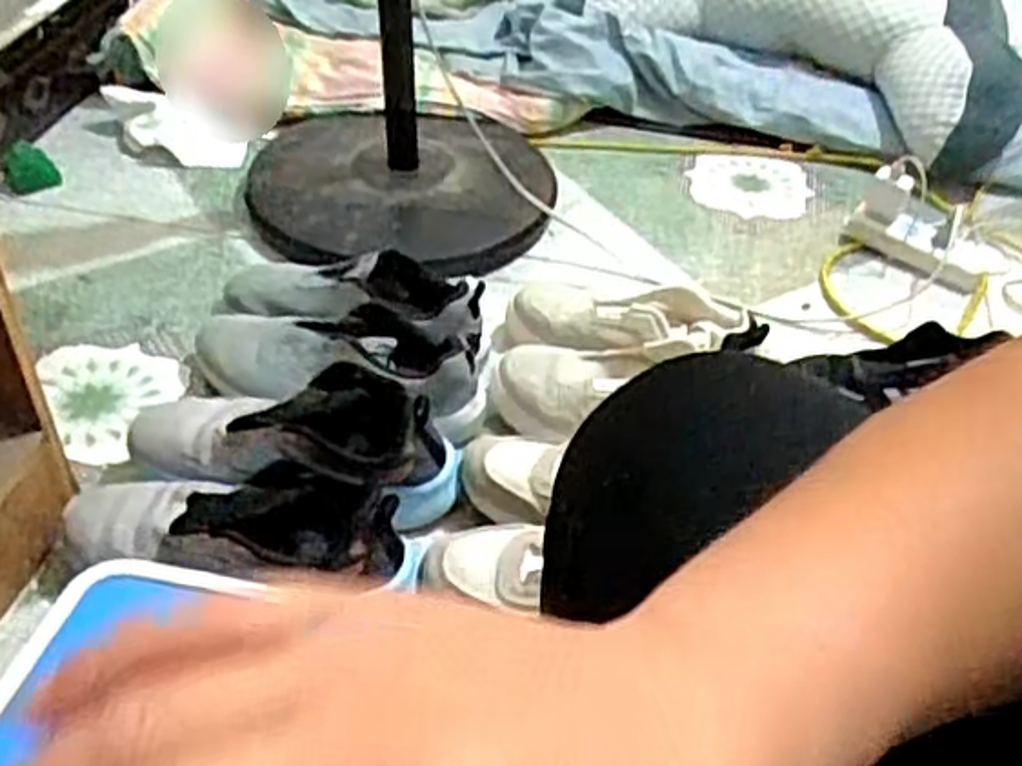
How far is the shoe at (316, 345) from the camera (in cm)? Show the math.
Edges: (194, 347), (480, 376)
Physical span parallel to the image plane: about 27.6 cm
Span in pixels = sqrt((480 - 194)^2 + (376 - 347)^2) = 287 px
Focal length: about 1060 px
Depth = focal length * physical span / span in pixels = 1060 * 27.6 / 287 = 101.9 cm
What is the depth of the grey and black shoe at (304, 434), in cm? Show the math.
Edges: (132, 421), (456, 492)
Physical span parallel to the image plane: about 28.6 cm
Span in pixels = sqrt((456 - 132)^2 + (492 - 421)^2) = 332 px
Depth = focal length * physical span / span in pixels = 1060 * 28.6 / 332 = 91.3 cm
